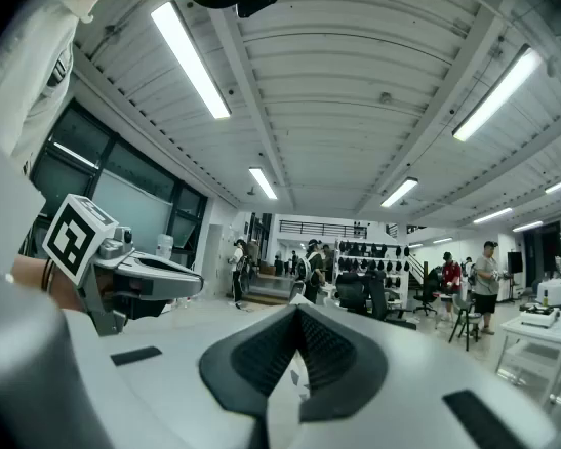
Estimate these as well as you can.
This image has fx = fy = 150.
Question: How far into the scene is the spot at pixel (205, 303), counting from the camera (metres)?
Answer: 2.90 metres.

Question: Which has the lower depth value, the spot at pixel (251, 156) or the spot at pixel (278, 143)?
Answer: The spot at pixel (278, 143).

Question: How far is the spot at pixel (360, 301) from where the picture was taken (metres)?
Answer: 2.21 metres.

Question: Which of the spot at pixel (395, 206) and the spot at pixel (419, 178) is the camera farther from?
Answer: The spot at pixel (395, 206).

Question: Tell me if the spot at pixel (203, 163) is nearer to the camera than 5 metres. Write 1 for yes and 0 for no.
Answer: 1

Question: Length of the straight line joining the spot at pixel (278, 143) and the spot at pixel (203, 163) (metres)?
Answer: 1.72 metres.

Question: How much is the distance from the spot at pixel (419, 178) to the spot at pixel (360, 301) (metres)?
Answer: 2.50 metres.

